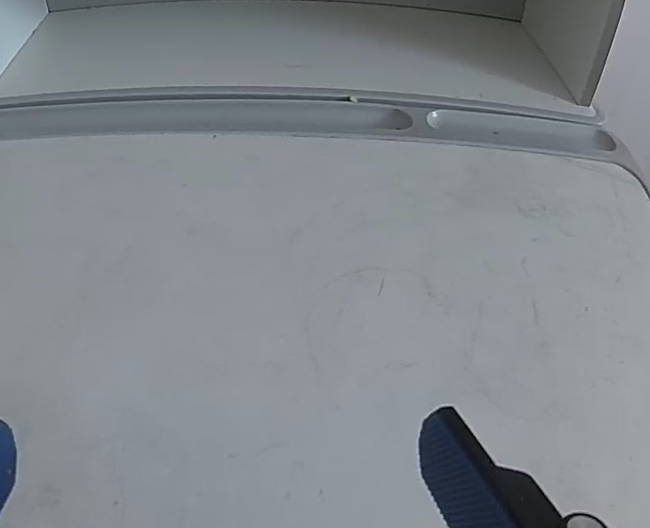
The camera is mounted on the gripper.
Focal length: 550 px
Tell me the distance between the camera and point (396, 257).
Answer: 28.2 cm
What's the distance to point (9, 169) from the camera position?
Answer: 30.6 cm
Work out how far point (454, 483) is from the camera's viewpoint.
Answer: 9.7 cm
Does point (629, 243) or point (15, 388) sit farther from the camera?
Answer: point (629, 243)
How much is the distance from point (396, 257) to point (629, 243)?
Answer: 15.9 cm
How far back is point (360, 2) relative to point (112, 400), as seen by the camera?
Answer: 26.1 cm
How much is the distance from point (15, 388) to point (9, 169)?
Answer: 16.4 cm
From point (360, 2), how far is point (454, 483)?
Answer: 47.9 cm
